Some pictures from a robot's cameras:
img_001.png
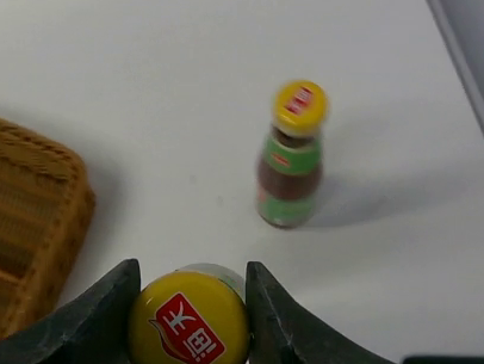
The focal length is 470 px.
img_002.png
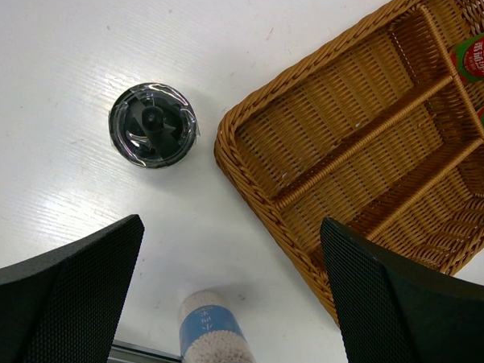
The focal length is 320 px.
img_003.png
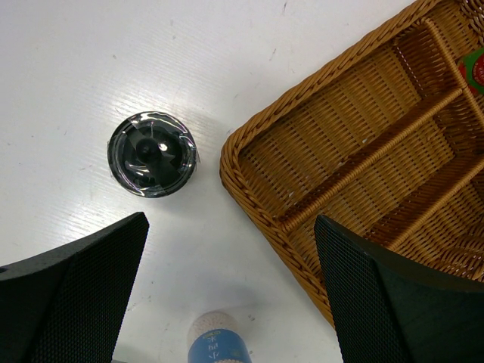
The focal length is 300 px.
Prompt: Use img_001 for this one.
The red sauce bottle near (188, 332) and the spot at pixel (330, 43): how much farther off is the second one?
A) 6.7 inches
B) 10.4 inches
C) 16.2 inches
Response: C) 16.2 inches

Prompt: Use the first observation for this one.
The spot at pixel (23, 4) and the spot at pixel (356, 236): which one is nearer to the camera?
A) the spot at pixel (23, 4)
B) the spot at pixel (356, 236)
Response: B) the spot at pixel (356, 236)

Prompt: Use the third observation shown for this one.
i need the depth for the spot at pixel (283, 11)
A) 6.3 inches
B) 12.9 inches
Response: B) 12.9 inches

